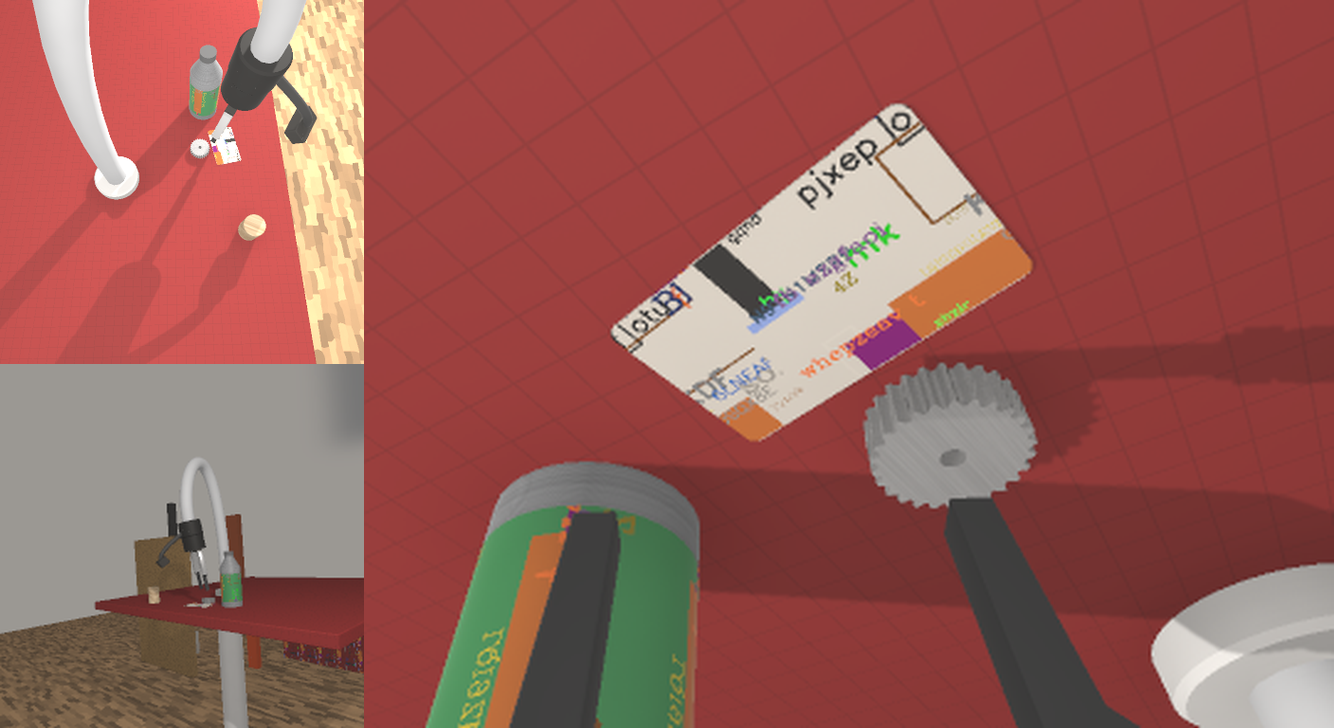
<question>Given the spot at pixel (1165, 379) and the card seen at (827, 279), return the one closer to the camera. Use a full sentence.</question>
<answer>Weighing the spot at pixel (1165, 379) against the card seen at (827, 279) for camera distance, the nearer is the card seen at (827, 279).</answer>
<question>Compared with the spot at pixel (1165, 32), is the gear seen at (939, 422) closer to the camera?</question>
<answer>No</answer>
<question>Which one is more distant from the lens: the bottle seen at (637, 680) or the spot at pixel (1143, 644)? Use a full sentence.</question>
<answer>When the bottle seen at (637, 680) and the spot at pixel (1143, 644) are compared by camera distance, the farther is the spot at pixel (1143, 644).</answer>
